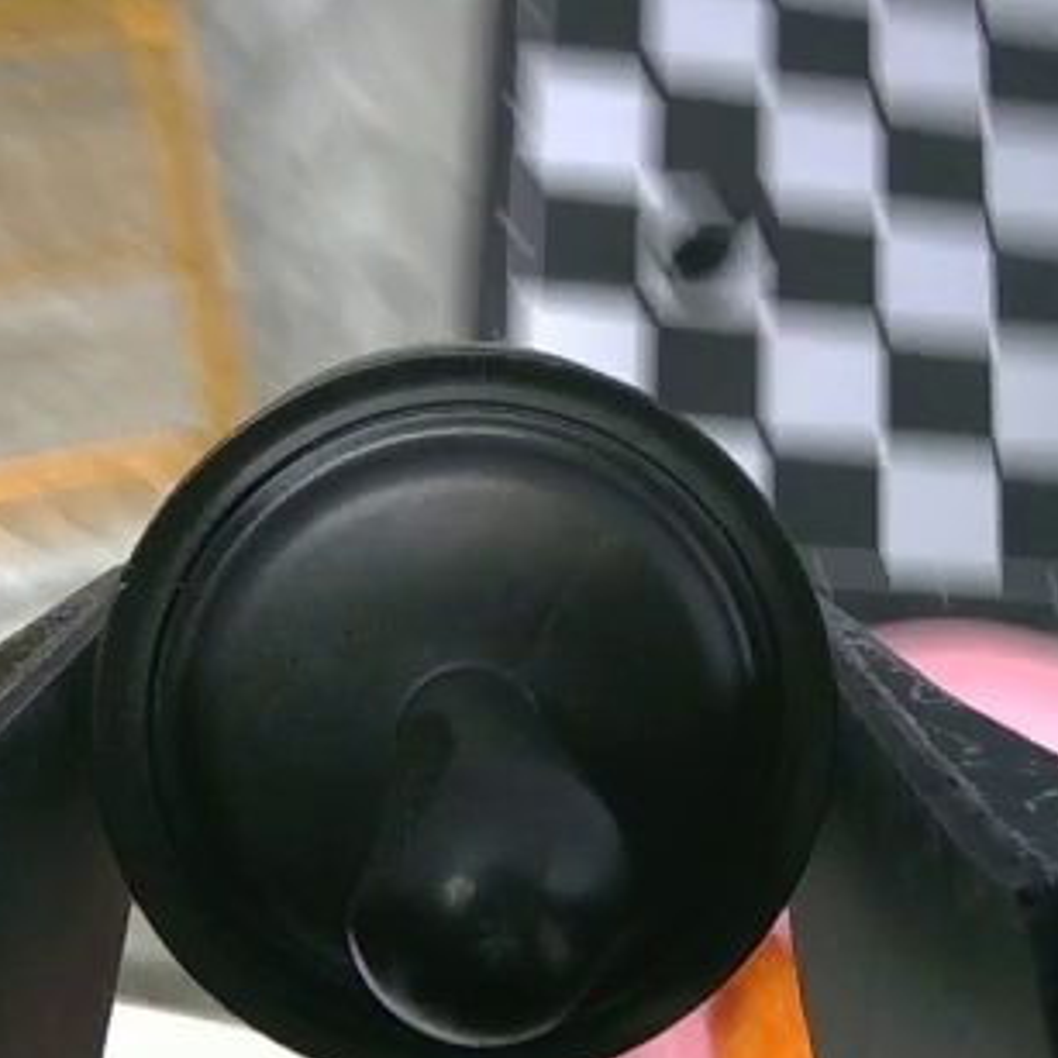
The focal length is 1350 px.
1. Would you say the black round lid is wider than 1 inch? (yes/no)
yes
2. Work out how far the black round lid is from the camera's viewpoint.
4.1 inches
3. what is distance between the chessboard near [959, 146] and the black round lid near [470, 694]
13.8 inches
4. Please tell me the depth of the chessboard as seen from the camera.
16.1 inches
